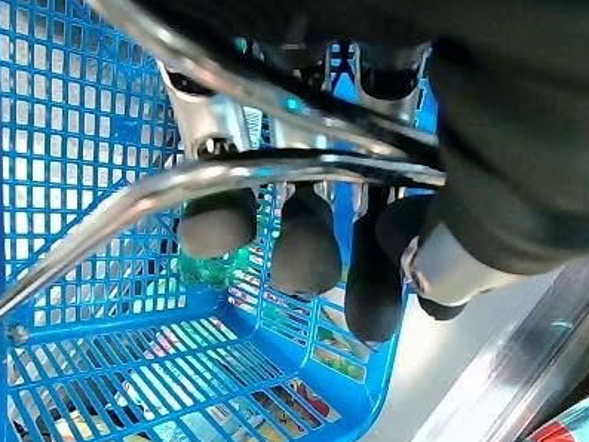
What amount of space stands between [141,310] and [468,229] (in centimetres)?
39.3

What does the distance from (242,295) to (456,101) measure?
16.10 inches

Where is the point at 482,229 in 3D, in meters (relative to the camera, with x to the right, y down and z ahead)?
(0.032, 0.002, 0.078)

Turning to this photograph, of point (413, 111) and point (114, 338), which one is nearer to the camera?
point (413, 111)

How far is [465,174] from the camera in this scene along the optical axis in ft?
0.24

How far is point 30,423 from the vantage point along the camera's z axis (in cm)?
26.4

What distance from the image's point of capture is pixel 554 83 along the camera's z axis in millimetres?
54

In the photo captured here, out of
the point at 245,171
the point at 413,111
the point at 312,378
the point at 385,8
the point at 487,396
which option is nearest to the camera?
the point at 385,8

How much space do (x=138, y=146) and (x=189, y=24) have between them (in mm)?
344

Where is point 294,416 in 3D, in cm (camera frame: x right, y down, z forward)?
(0.0, 14.4, 32.5)

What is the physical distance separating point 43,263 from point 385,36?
121 mm

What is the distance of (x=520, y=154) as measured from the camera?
63 millimetres

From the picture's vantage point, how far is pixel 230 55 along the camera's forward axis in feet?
0.27

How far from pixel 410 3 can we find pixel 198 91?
7.2cm

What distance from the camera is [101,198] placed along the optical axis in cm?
38.6

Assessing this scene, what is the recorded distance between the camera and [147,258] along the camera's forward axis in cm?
41.9

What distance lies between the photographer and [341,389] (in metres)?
0.35

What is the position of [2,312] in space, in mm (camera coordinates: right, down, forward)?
(-117, 37, 186)

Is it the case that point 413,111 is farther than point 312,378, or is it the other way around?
point 312,378

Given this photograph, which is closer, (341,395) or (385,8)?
(385,8)

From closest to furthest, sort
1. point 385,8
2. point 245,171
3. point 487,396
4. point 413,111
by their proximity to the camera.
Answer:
point 385,8, point 245,171, point 413,111, point 487,396

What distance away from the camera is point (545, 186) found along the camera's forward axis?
0.06 m

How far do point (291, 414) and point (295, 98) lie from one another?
0.950 ft
